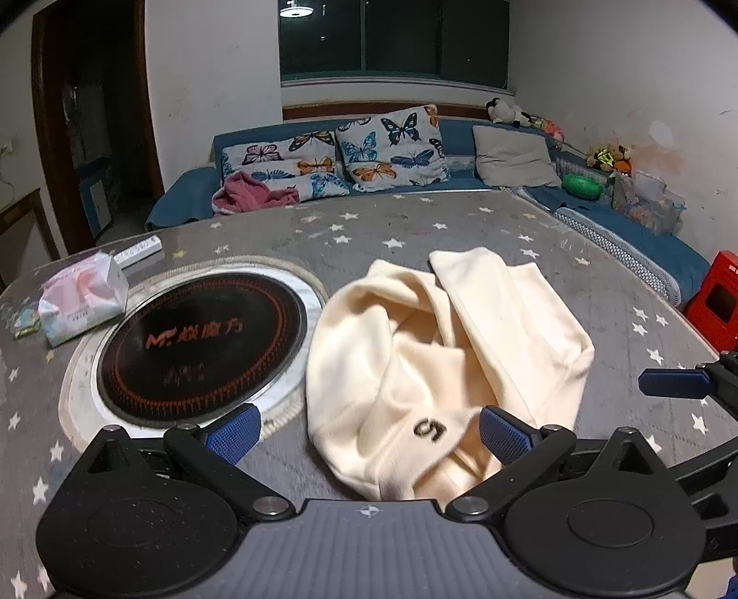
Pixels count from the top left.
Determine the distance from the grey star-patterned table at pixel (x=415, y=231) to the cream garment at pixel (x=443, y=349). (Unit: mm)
294 millimetres
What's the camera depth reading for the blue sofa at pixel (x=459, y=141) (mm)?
1880 millimetres
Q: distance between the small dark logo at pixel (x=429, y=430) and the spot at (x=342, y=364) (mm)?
81 millimetres
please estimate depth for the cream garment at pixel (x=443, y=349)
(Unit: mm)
247 millimetres
